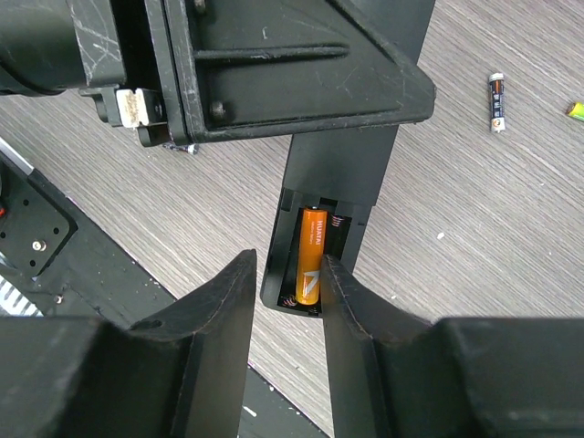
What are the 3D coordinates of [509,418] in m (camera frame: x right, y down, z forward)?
(0.018, 0.016, 0.029)

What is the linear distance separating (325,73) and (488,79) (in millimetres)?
217

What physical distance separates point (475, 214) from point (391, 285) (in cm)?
8.5

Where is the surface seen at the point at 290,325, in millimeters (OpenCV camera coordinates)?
(-2, 91, 304)

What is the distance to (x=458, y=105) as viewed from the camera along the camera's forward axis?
0.900 ft

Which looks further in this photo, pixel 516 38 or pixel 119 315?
pixel 119 315

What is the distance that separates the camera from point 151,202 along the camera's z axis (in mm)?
317

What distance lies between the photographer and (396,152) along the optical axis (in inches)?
11.15

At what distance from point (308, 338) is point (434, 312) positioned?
0.344ft

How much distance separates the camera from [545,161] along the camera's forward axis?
26.7cm

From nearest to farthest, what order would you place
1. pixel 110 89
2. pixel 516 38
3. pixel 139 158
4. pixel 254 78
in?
pixel 110 89 < pixel 254 78 < pixel 516 38 < pixel 139 158

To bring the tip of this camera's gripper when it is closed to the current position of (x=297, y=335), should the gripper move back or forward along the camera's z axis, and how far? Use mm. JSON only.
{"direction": "forward", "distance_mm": 154}

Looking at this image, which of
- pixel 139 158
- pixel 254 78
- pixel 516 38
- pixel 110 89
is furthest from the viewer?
pixel 139 158

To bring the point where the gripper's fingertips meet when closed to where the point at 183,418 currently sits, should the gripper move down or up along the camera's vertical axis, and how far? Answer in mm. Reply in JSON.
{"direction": "down", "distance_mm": 16}

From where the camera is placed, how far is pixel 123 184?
32.0 cm

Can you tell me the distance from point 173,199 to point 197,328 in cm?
26.0

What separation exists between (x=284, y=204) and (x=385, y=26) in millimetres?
72

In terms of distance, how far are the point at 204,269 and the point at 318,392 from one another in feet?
0.471

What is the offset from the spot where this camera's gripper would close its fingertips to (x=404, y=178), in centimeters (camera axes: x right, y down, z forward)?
(9.1, -5.0, 13.4)

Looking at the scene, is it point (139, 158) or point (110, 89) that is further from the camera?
point (139, 158)

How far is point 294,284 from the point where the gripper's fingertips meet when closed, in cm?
1.2

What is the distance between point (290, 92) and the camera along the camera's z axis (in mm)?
114

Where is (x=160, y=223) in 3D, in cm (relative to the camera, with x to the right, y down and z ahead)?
(-11.8, 0.4, 31.7)

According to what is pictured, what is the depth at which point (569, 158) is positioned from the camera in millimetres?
264

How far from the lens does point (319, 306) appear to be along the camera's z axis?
0.153m

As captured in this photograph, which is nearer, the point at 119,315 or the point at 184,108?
the point at 184,108

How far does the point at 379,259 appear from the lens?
0.290 meters
